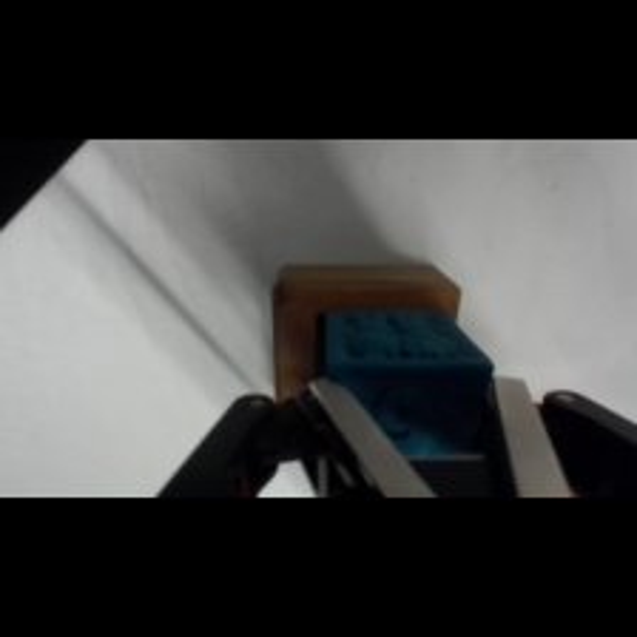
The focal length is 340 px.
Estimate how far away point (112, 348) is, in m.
0.21
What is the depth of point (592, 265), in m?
0.19
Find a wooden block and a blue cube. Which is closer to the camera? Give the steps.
Wooden block: pixel (302, 294), depth ≈ 15.7 cm
Blue cube: pixel (416, 373), depth ≈ 11.2 cm
Comparison: 11.2 < 15.7
Answer: blue cube
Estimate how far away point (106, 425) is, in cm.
23.5
